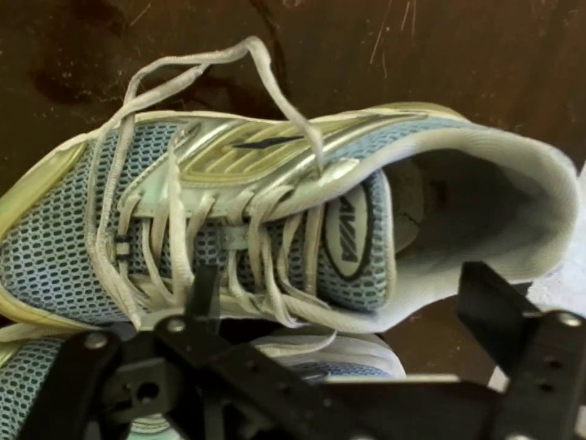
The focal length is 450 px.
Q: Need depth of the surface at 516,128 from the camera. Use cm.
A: 27.0 cm
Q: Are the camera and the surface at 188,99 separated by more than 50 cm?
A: nope
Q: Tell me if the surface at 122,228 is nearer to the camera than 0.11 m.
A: nope
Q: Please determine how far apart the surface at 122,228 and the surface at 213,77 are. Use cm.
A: 10.3 cm
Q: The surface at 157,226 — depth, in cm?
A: 16.9 cm
